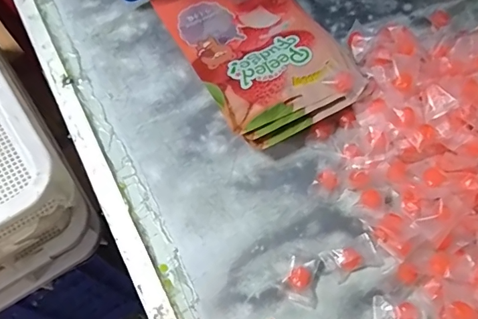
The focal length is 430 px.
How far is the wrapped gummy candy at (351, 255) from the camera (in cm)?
44.3
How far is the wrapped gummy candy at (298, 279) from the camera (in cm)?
43.6
